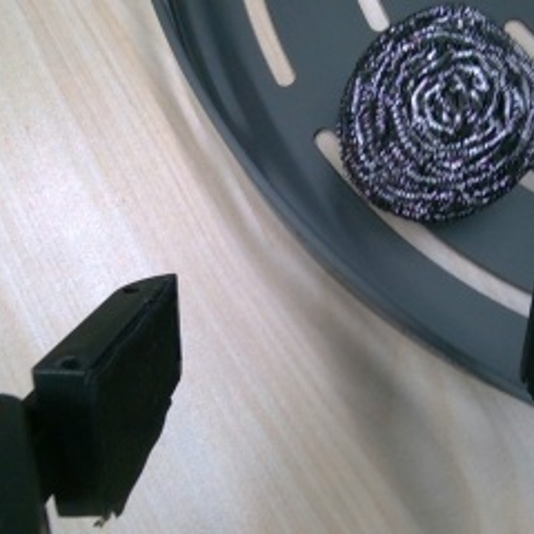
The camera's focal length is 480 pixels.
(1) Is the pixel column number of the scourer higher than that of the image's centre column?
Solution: yes
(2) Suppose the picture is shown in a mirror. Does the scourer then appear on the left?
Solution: yes
